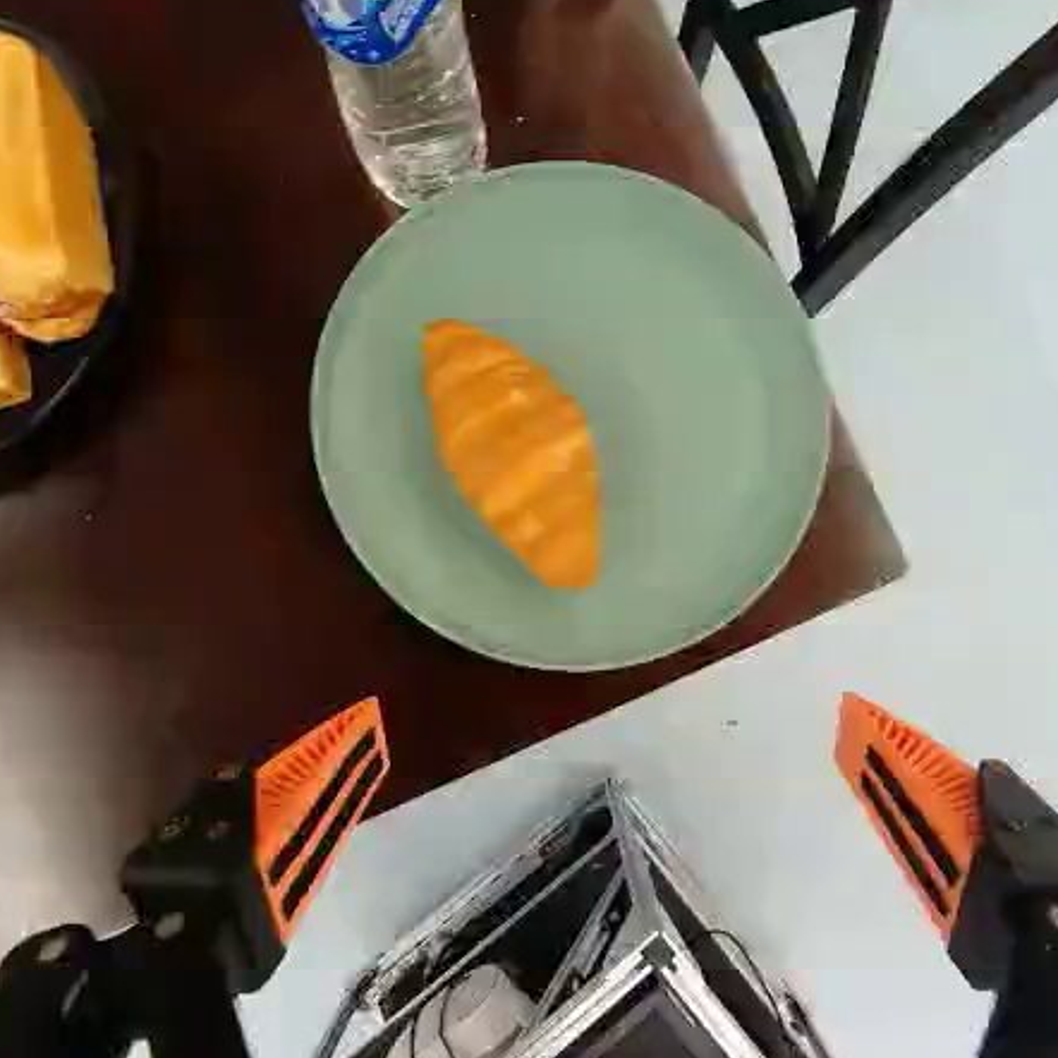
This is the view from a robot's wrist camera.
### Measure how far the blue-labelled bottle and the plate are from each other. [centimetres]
22.3 cm

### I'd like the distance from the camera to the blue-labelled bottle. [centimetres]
23.6 cm

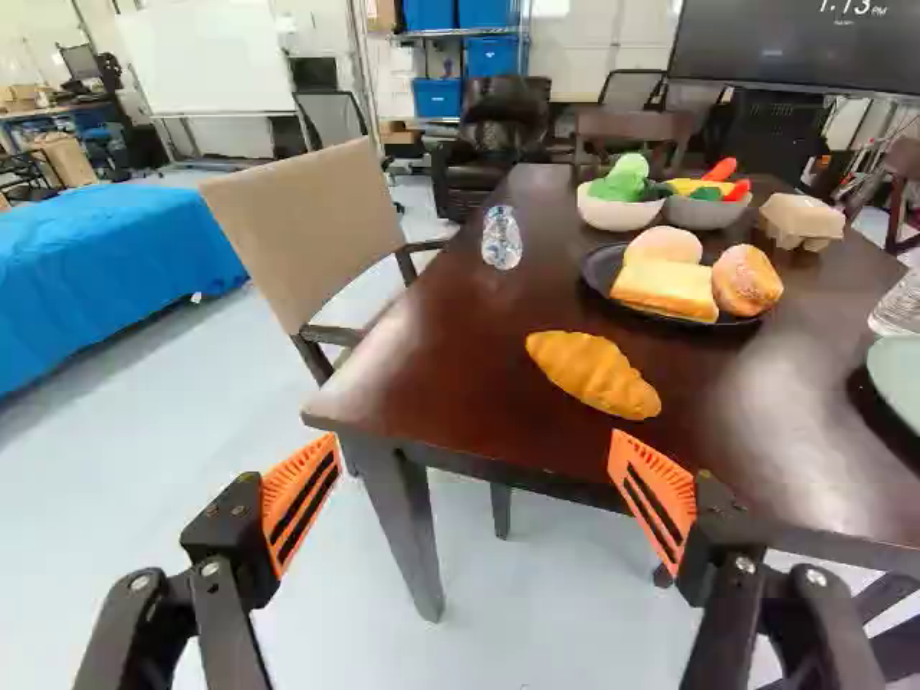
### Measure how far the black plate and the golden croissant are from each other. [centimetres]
27.9 cm

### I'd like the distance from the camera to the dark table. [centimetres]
34.6 cm

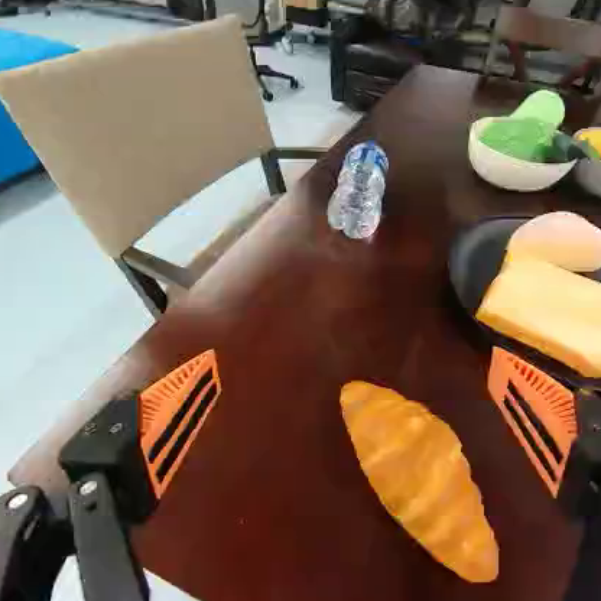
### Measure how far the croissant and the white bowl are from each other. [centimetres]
44.5 cm

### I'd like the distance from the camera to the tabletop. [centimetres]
31.2 cm

